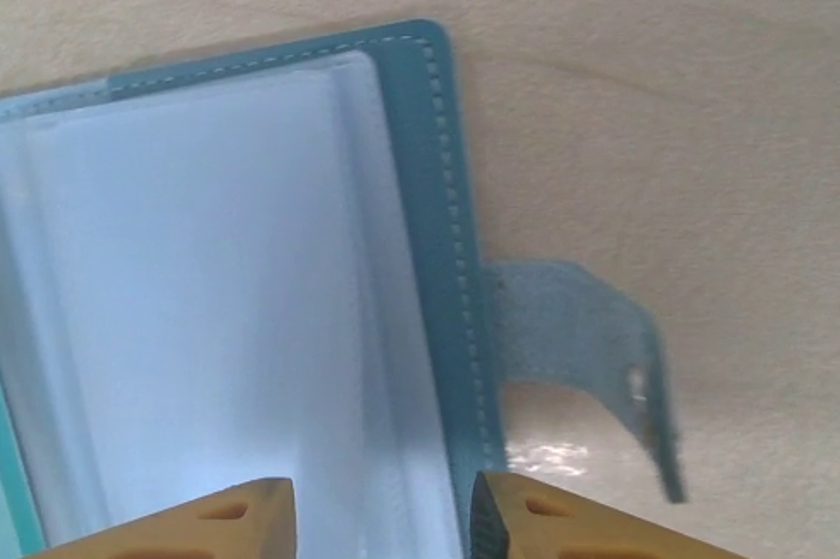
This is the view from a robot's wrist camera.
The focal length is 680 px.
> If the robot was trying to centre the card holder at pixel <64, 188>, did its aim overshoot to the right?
yes
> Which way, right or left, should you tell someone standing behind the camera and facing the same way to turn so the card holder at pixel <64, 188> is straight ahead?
left
